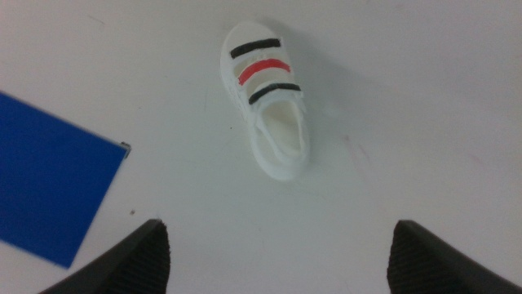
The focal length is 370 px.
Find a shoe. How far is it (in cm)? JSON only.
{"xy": [267, 97], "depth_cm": 28.0}
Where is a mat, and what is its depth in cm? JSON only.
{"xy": [49, 188], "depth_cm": 29.6}
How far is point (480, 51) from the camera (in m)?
0.349
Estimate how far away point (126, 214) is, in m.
0.300
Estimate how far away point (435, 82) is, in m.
0.340
